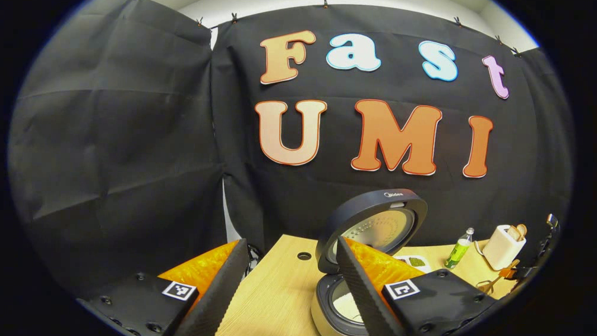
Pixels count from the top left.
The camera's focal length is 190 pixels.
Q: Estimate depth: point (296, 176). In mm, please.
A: 870 mm
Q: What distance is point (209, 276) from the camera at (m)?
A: 0.086 m
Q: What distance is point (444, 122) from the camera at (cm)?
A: 59.0 cm
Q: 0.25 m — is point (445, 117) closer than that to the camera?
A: no
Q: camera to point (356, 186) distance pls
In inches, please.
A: 30.2 in
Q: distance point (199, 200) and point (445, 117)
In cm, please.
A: 119.4 cm
